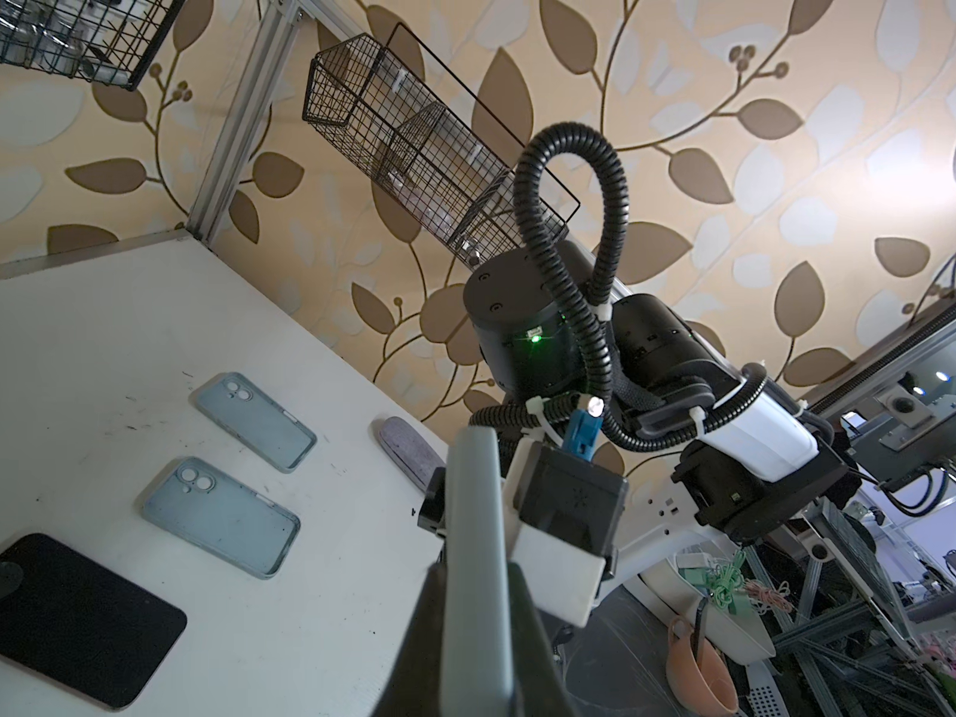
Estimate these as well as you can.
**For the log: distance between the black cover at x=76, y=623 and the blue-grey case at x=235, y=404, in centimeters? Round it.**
26 centimeters.

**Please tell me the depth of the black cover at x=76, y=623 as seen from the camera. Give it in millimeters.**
318 millimeters.

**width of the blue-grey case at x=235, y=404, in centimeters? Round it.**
7 centimeters.

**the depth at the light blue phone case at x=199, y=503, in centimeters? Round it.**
43 centimeters.

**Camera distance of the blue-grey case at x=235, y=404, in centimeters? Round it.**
53 centimeters.

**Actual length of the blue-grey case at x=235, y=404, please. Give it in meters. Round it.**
0.15 meters.

